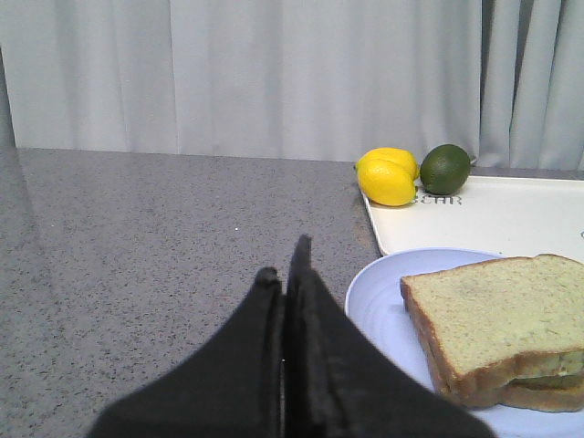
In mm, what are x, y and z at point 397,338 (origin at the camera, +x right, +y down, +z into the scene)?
(86, 115, 370)

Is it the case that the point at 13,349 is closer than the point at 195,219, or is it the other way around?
the point at 13,349

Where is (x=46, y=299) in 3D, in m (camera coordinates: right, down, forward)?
(-0.222, 0.091, 0.405)

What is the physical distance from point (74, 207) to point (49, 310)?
223mm

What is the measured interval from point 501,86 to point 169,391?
2.555 ft

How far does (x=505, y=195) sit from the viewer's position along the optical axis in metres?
0.662

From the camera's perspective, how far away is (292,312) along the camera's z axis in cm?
10.7

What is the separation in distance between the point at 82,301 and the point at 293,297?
0.356m

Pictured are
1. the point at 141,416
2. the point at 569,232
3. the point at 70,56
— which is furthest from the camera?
the point at 70,56

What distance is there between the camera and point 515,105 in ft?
2.454

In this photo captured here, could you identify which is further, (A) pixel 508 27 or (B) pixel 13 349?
(A) pixel 508 27

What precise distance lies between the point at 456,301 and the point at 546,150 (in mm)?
553

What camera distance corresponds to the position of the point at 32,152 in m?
0.784

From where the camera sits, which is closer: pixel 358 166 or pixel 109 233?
pixel 109 233

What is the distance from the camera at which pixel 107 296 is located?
0.412 m

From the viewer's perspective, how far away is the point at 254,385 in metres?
0.062

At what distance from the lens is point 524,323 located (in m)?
0.312

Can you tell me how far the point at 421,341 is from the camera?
35.4 cm

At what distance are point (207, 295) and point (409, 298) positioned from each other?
18.2cm

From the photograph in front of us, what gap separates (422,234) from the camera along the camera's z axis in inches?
21.47

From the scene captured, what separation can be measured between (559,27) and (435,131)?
239 millimetres

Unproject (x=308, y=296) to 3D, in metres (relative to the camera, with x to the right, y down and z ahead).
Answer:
(0.004, 0.021, 0.099)

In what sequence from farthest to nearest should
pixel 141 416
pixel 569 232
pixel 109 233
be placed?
pixel 569 232 > pixel 109 233 > pixel 141 416
